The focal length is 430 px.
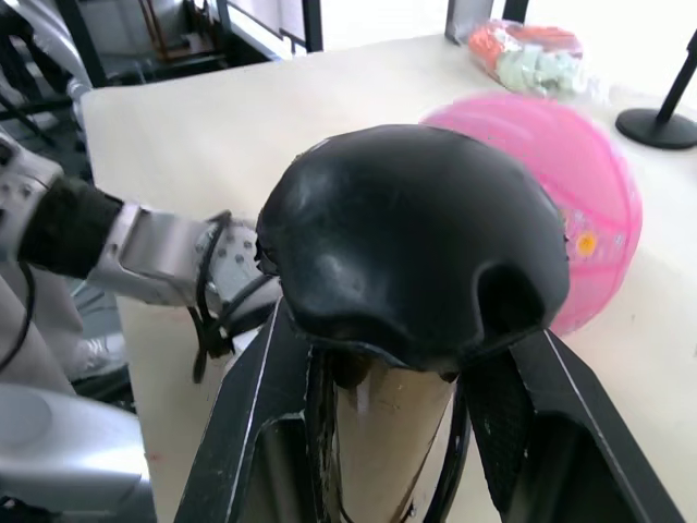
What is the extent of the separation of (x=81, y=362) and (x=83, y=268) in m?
0.95

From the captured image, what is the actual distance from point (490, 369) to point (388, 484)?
4.6 centimetres

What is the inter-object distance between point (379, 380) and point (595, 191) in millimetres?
215

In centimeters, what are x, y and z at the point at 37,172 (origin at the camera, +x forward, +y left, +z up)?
(24.6, 18.0, 5.1)

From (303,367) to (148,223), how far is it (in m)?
0.25

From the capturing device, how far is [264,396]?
0.06 m

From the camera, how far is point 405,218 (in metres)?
0.06

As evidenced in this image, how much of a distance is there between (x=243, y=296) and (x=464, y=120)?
0.17 metres

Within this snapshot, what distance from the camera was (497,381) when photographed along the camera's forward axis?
0.230 ft

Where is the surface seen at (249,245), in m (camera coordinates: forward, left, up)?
(0.281, 0.063, 0.009)

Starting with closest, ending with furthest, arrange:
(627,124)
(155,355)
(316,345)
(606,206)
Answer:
(316,345) → (606,206) → (155,355) → (627,124)

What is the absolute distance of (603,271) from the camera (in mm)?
241

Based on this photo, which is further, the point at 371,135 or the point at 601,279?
the point at 601,279

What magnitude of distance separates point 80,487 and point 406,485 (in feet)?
1.33

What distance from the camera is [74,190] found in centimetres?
25.6

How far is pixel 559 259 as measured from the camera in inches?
2.45

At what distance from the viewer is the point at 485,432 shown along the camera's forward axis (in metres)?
0.08

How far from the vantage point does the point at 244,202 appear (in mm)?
456

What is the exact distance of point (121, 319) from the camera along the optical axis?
344mm

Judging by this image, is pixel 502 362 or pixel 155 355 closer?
pixel 502 362

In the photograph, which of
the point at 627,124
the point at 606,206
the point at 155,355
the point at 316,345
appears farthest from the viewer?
the point at 627,124

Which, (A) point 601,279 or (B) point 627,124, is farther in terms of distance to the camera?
(B) point 627,124

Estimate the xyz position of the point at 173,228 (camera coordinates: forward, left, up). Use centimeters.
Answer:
(28.4, 11.6, 2.1)
